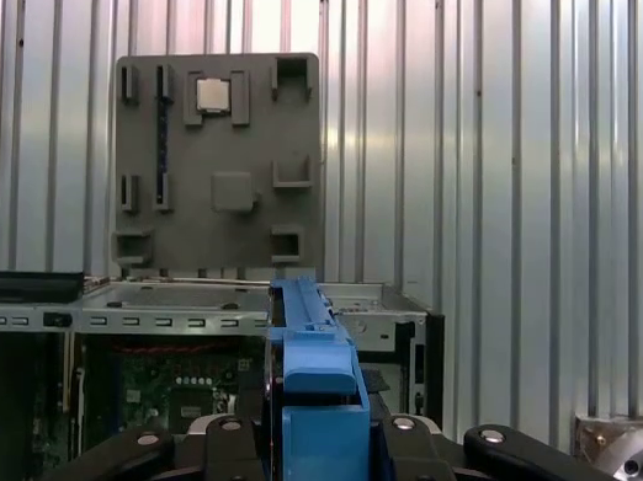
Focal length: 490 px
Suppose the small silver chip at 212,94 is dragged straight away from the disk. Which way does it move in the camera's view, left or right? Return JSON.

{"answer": "left"}

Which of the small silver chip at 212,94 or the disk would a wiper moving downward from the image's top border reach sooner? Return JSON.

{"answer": "the small silver chip"}

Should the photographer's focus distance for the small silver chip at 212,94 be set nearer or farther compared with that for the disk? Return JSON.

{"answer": "farther"}

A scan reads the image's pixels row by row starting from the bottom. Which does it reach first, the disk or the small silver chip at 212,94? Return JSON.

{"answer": "the disk"}

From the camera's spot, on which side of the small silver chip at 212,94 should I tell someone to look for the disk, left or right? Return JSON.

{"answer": "right"}

